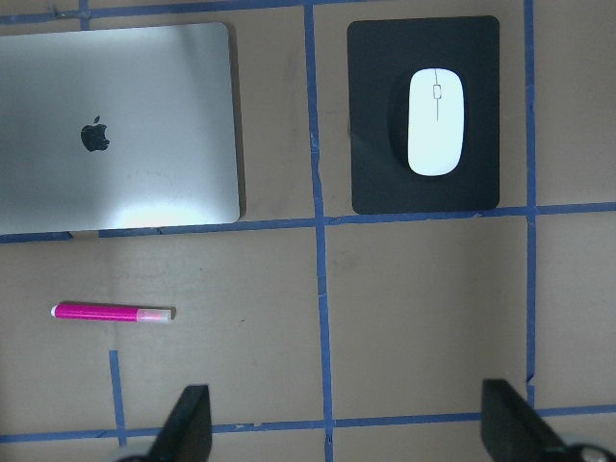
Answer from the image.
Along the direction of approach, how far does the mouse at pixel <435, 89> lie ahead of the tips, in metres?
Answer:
It's 0.330m.
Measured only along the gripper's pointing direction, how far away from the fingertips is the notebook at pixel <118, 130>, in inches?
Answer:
Looks like 13.6in.
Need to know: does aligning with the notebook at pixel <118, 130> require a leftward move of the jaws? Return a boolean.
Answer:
True
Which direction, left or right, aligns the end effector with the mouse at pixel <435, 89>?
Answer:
Looks like right.
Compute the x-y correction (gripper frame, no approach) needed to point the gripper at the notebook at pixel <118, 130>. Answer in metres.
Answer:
It's 0.222m to the left and 0.131m up.
